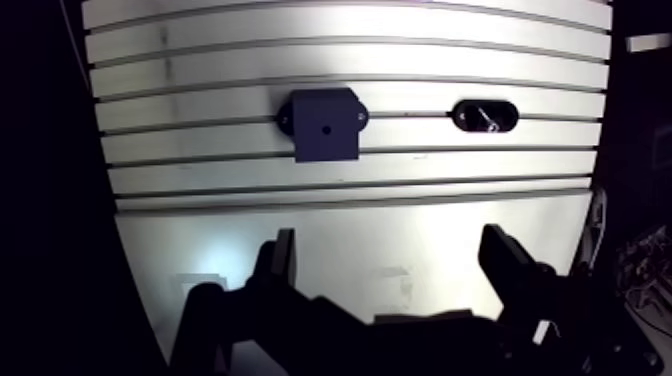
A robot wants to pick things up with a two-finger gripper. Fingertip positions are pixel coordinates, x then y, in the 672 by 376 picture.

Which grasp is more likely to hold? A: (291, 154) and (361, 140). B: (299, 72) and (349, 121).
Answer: A

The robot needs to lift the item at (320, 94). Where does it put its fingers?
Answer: [[288, 124], [362, 122]]

